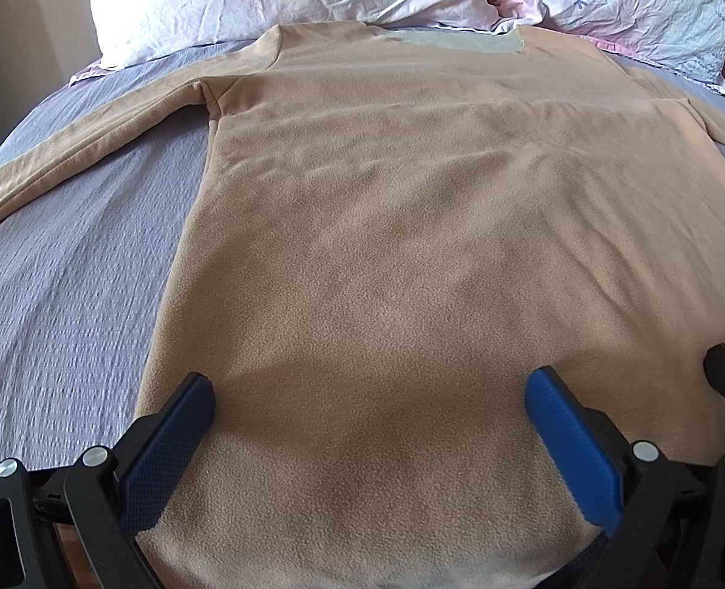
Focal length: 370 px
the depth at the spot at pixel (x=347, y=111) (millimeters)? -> 211
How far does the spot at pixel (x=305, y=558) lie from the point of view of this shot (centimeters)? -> 8.5
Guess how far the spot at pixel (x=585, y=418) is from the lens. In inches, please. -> 3.1
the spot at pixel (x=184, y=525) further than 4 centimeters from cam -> yes
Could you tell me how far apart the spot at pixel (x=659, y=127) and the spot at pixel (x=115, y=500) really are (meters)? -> 0.372
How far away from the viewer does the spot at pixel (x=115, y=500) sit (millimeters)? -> 57
